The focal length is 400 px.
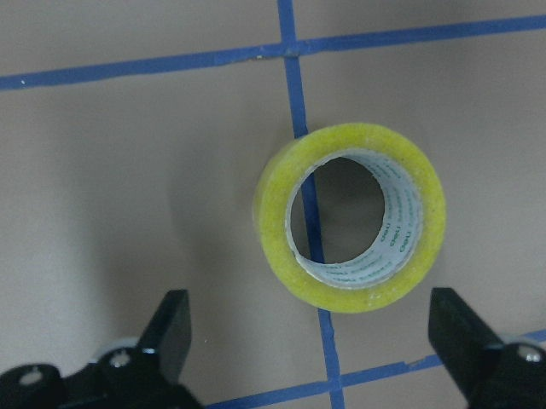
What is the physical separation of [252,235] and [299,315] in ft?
0.218

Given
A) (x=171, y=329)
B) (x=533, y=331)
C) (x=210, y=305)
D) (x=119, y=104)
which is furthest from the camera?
(x=533, y=331)

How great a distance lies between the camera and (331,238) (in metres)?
0.278

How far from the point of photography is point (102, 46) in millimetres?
245

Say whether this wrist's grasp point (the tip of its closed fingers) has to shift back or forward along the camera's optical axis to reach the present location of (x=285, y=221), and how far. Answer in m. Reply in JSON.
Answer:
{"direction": "forward", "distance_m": 0.062}

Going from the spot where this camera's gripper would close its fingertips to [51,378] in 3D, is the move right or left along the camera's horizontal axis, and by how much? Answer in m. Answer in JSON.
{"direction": "left", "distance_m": 0.065}

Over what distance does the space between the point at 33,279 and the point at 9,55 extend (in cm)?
13.9

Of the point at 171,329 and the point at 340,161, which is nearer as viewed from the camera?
the point at 171,329

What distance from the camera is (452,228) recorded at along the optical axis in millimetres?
289

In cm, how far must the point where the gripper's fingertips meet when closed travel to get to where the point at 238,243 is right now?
11.7

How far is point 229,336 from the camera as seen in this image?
274mm

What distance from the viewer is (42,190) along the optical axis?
24.8 centimetres

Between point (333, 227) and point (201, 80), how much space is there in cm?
13.1

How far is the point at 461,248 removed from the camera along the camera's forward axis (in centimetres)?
29.1

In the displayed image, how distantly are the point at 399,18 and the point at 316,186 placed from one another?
0.126m

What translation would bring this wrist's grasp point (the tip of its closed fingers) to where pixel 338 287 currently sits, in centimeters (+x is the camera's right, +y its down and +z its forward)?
(2.2, 1.0, 7.1)

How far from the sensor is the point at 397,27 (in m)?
0.268

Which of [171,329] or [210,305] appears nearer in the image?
[171,329]

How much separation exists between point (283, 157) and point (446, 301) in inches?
4.65

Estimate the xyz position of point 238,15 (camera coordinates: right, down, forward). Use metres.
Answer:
(-0.026, -0.119, 0.254)

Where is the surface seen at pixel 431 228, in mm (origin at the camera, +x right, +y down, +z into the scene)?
(89, 15, 235)

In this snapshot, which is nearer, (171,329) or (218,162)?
(171,329)

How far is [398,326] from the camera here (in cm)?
29.1

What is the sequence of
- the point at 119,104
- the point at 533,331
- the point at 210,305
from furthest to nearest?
the point at 533,331, the point at 210,305, the point at 119,104

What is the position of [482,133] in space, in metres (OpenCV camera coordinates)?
(0.144, -0.050, 0.284)

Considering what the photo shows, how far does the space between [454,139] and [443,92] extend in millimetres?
34

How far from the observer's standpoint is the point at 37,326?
10.12 inches
